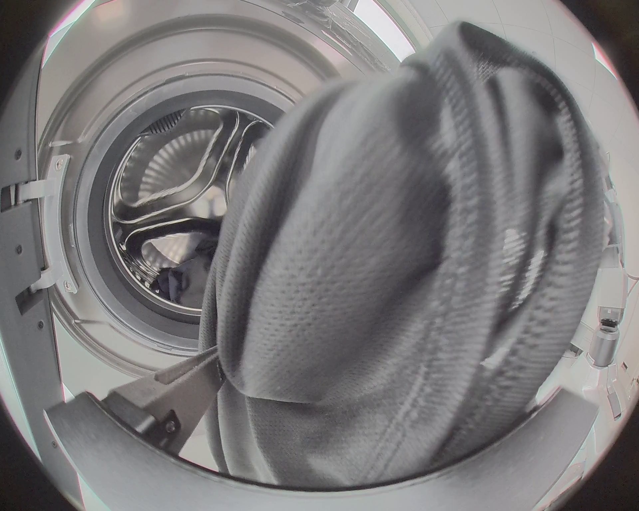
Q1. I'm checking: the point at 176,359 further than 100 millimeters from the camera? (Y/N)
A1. Y

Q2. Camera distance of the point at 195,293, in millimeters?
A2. 256 millimeters

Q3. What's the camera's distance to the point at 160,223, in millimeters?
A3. 313 millimeters

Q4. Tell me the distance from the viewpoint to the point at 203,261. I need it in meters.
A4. 0.295 meters

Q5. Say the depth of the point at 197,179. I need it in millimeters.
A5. 320 millimeters

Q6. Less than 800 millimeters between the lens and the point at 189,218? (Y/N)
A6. Y

